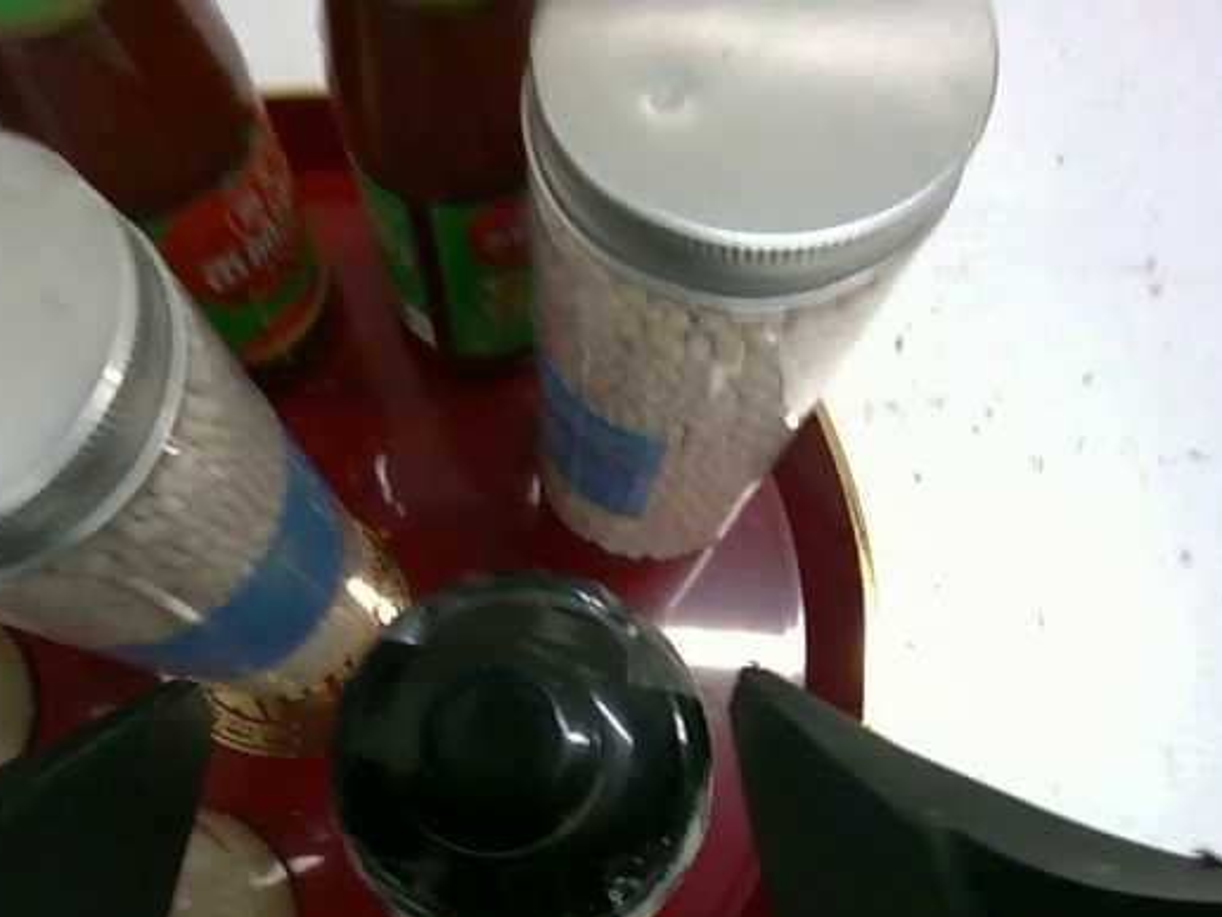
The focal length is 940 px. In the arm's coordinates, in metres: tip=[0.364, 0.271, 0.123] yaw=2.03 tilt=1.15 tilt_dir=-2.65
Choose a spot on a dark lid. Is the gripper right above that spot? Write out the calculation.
Dark lid: pixel (524, 771)
Going straight down, the gripper lands at: (467, 698)
Error right in the picture ≈ 0.010 m
Error up in the picture ≈ -0.014 m
Picture right, in the arm's axes = (cos(yaw), sin(yaw)) = (cos(2.03), sin(2.03)) = (-0.443, 0.896)
Picture up, in the arm's axes = (-sin(yaw), cos(yaw)) = (-0.896, -0.443)
Move = error right · picture right + error up · picture up = 0.010 · (-0.443, 0.896) + (-0.014) · (-0.896, -0.443) = (0.008, 0.015) m
Target = tip + move = (0.364, 0.271) + (0.008, 0.015) = (0.372, 0.286) m
Length of the move = √(0.008² + 0.015²) = 0.017 m
Lined up (within 0.02 m)? 0.017 < 0.02, so yes
